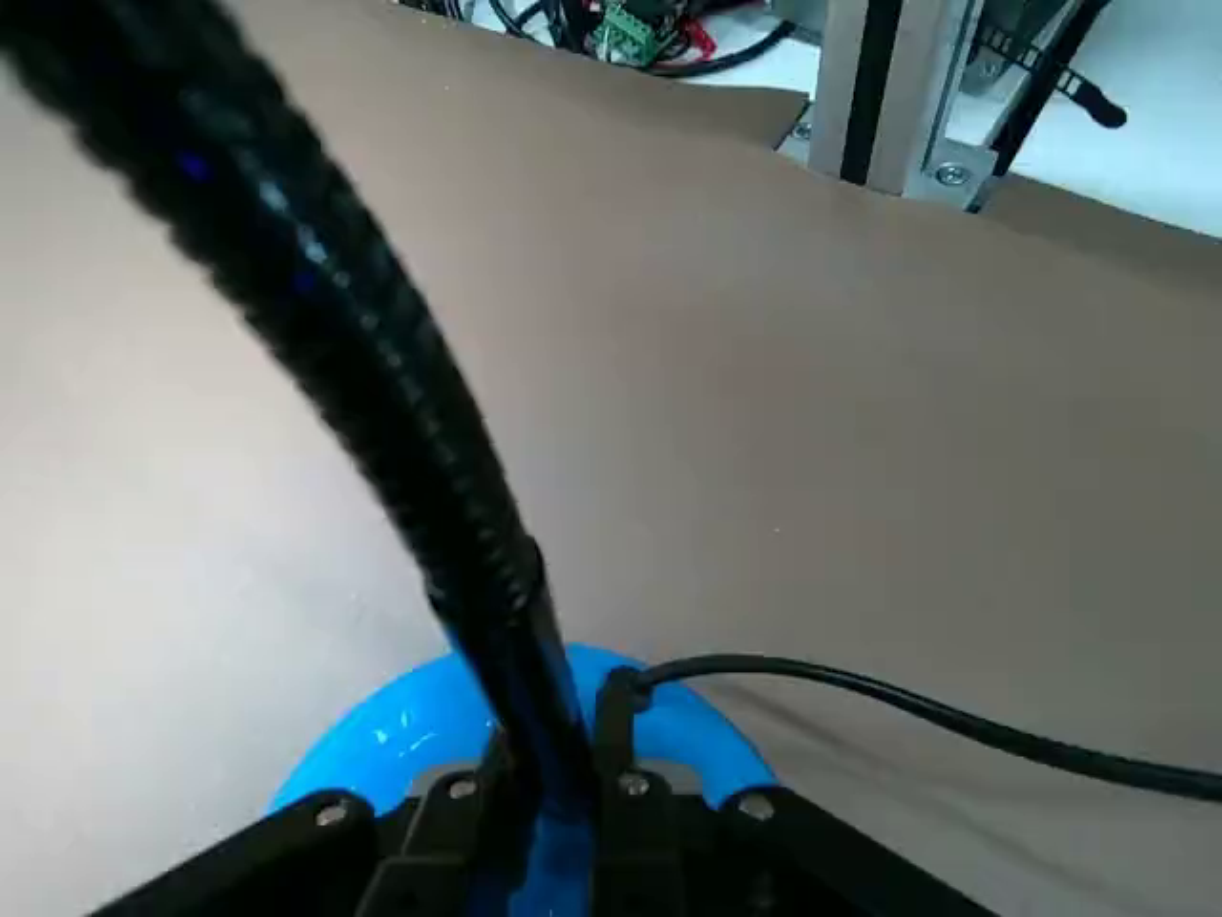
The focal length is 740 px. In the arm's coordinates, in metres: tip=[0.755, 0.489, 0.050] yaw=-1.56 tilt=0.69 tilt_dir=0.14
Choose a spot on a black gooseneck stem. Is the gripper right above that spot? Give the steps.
Black gooseneck stem: at (411, 402)
Spot straight below the gripper: (573, 720)
Error right in the image ≈ 0.007 m (as if seen from straight overhead; perspective puts the point's pixel left of the landing spot)
Error up in the image ≈ -0.006 m (as if seen from straight overhead; perspective puts the point's pixel above the landing spot)
Image right, in the arm's axes = (cos(yaw), sin(yaw)) = (cos(-1.56), sin(-1.56)) = (0.011, -1.000)
Image up, in the arm's axes = (-sin(yaw), cos(yaw)) = (1.000, 0.011)
Move = error right × image right + error up × image up = 0.007 × (0.011, -1.000) + (-0.006) × (1.000, 0.011) = (-0.006, -0.007) m
Target = tip + move = (0.755, 0.489) + (-0.006, -0.007) = (0.749, 0.482) m
Distance to move = √((-0.006)² + (-0.007)²) = 0.009 m
Lined up (within 0.02 m)? 0.009 < 0.02, so yes
